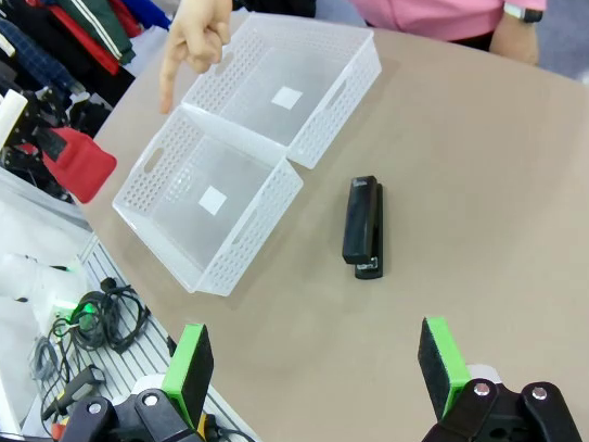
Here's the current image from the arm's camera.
[INFO] real distance the black stapler at pixel (363, 240) to the white sticker at pixel (285, 97) (cm): 33
[INFO] longest extent of the black stapler at pixel (363, 240) (cm): 12
[INFO] greater camera distance (the black stapler at pixel (363, 240), the white sticker at pixel (285, 97)): white sticker
